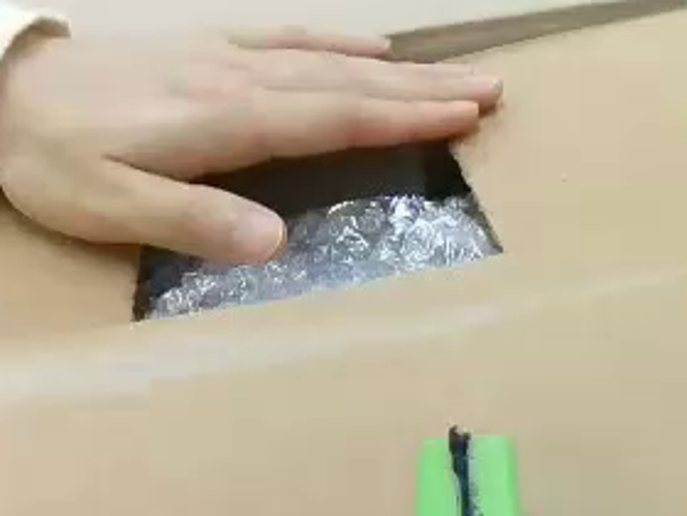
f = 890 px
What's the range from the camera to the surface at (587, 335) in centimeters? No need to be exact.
19 cm.
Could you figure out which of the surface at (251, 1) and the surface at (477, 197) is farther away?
Farther: the surface at (251, 1)
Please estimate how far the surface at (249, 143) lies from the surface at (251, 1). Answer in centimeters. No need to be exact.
Roughly 11 cm in a straight line.
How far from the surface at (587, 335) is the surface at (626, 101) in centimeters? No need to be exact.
11 cm
